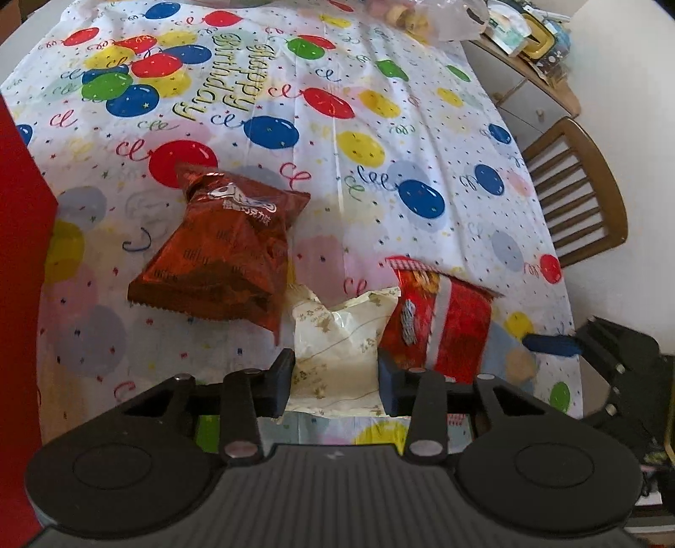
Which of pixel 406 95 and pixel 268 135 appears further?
pixel 406 95

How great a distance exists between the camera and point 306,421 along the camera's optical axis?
171 millimetres

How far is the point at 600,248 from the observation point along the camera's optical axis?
661mm

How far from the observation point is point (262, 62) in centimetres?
25.5

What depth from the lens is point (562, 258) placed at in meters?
0.787

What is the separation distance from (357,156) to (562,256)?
868 mm

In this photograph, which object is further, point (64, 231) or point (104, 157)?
point (104, 157)

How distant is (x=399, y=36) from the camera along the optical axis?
39.5 cm

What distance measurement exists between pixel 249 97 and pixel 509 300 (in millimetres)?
302

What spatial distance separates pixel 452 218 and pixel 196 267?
0.735 feet

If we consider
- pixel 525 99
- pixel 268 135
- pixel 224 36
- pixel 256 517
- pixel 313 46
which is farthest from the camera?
pixel 525 99

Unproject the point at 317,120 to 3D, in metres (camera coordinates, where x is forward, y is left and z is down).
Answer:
(0.250, 0.014, -0.140)

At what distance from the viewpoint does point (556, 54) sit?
0.618m

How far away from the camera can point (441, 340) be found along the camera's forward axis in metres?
0.189

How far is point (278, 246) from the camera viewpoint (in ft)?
0.529

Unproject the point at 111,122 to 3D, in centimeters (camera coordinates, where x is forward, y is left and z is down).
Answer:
(18.0, 17.7, -12.6)

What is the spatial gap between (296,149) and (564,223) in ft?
3.120

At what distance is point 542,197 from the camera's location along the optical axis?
2.861 ft

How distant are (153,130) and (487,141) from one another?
0.387 metres

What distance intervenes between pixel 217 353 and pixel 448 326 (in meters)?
0.142

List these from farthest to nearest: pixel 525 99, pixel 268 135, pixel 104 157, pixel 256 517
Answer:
pixel 525 99 > pixel 268 135 > pixel 104 157 > pixel 256 517

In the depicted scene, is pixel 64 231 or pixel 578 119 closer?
pixel 64 231

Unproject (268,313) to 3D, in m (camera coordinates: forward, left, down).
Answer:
(0.155, 0.033, 0.017)
